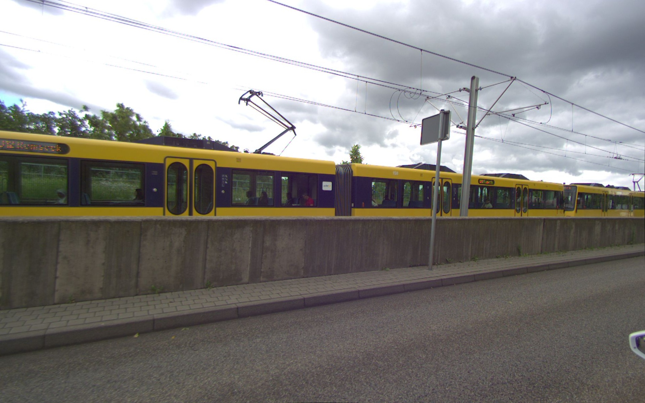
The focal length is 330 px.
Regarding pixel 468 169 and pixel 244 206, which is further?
pixel 468 169

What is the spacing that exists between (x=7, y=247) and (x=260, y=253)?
313 centimetres

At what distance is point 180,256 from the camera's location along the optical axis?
16.2 ft

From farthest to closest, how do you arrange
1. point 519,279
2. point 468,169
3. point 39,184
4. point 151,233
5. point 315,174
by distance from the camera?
point 468,169, point 315,174, point 39,184, point 519,279, point 151,233

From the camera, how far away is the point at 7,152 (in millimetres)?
7697

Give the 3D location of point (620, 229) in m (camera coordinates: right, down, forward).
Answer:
(11.87, 0.99, 13.26)

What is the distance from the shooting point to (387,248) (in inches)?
273

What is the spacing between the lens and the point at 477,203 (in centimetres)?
1773

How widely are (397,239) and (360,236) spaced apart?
1.00 meters

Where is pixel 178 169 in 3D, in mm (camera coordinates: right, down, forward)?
(-4266, -972, 9629)

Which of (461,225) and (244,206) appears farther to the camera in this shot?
(244,206)

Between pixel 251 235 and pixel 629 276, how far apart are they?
8.52 m

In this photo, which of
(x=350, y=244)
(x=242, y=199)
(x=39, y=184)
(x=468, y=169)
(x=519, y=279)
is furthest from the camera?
(x=468, y=169)

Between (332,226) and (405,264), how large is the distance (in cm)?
204

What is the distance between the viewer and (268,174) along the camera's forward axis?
44.8ft

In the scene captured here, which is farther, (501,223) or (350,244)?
(501,223)

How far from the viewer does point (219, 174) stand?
404 inches

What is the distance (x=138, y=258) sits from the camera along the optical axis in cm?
459

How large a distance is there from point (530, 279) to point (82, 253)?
8.01 metres

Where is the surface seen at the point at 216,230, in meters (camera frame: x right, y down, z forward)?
(-1.69, 0.40, 5.16)

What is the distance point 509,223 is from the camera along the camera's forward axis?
361 inches

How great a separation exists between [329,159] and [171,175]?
570 cm

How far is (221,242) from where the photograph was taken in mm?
5214
